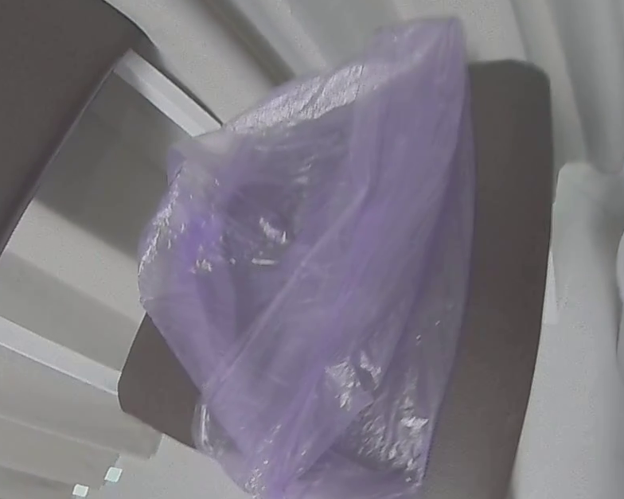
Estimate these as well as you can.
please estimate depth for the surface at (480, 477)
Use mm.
176
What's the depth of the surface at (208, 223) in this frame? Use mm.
327
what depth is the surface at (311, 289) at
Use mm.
256
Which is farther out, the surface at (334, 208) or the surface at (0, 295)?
surface at (0, 295)
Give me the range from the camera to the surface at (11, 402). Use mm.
611
